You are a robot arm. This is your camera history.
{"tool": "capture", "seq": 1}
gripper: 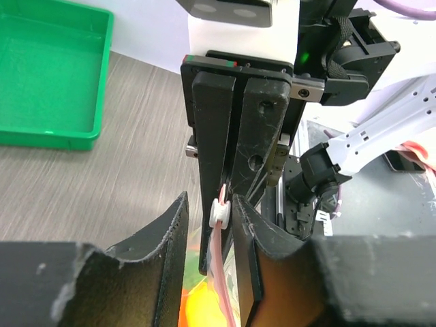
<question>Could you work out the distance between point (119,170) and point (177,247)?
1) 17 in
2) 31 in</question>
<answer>1</answer>
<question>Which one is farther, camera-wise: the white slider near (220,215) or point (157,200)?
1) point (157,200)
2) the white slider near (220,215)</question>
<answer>1</answer>
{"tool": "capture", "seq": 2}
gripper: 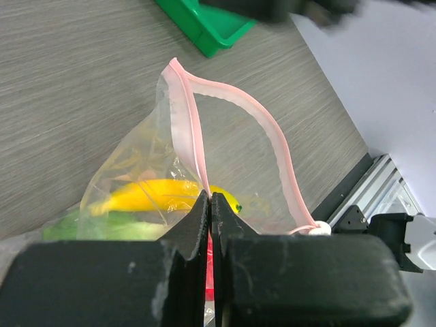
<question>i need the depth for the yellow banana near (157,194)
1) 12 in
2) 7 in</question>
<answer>1</answer>
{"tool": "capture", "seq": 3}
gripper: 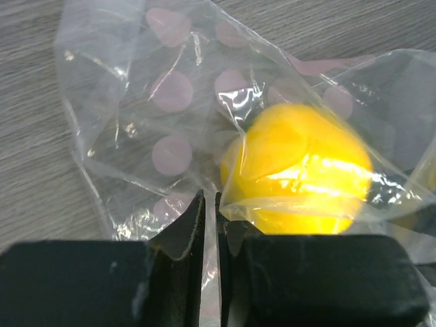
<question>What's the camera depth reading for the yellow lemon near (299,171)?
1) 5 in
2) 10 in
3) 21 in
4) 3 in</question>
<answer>1</answer>
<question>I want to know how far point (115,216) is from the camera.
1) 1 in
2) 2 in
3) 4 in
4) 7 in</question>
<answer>4</answer>
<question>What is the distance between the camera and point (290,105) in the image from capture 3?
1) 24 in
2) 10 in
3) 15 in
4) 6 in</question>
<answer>4</answer>
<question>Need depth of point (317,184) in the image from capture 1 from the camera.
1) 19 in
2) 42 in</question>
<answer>1</answer>
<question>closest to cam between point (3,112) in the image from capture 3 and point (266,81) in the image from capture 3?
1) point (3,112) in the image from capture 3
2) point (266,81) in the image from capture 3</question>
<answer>1</answer>
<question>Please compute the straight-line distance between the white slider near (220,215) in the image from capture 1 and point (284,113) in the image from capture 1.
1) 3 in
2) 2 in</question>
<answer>1</answer>
